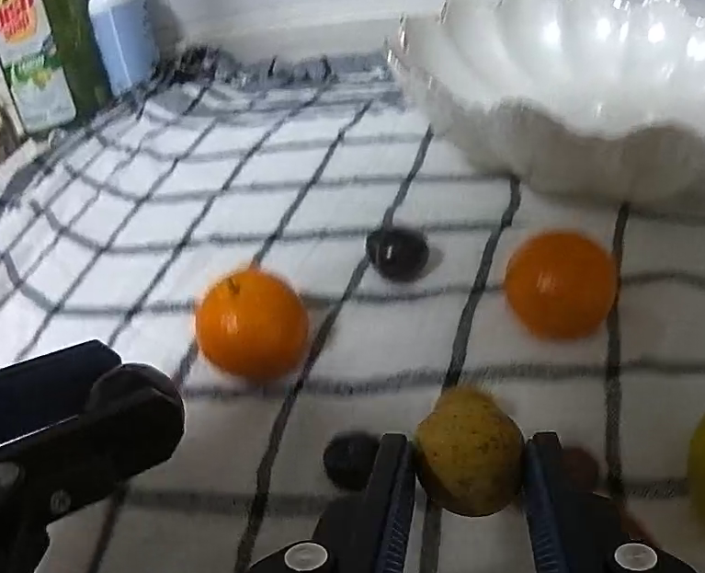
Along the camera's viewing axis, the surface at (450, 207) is twelve inches out.
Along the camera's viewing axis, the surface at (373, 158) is fourteen inches out.
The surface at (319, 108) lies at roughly seventeen inches from the camera.
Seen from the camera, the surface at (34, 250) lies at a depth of fourteen inches.
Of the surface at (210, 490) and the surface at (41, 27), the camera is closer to the surface at (210, 490).
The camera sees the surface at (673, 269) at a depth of nine inches.
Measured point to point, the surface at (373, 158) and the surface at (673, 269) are eight inches apart.
